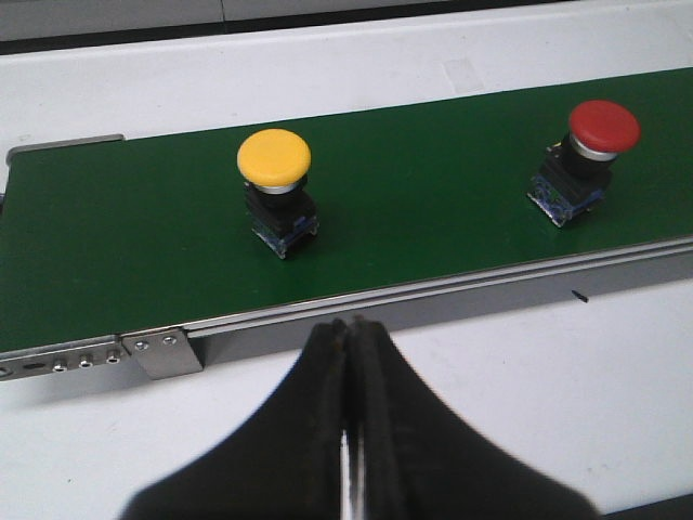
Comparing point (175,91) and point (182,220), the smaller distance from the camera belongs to point (182,220).
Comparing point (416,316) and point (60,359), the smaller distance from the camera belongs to point (60,359).
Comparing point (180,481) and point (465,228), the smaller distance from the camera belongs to point (180,481).
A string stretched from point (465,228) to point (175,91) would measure 31.8 cm.
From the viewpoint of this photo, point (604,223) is 34.8 cm away.
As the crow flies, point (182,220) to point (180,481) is 29.6 cm.
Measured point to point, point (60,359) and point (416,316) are 22.8 cm apart.
